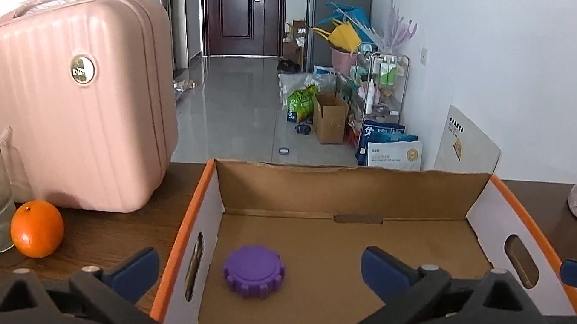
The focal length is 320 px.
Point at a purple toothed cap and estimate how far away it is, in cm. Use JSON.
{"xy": [255, 272], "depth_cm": 26.2}
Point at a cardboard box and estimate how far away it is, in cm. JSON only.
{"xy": [348, 194], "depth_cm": 33.1}
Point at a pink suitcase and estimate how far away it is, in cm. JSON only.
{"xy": [63, 101], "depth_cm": 25.4}
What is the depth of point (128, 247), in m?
0.303
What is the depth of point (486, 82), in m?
0.939
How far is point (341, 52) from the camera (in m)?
2.285
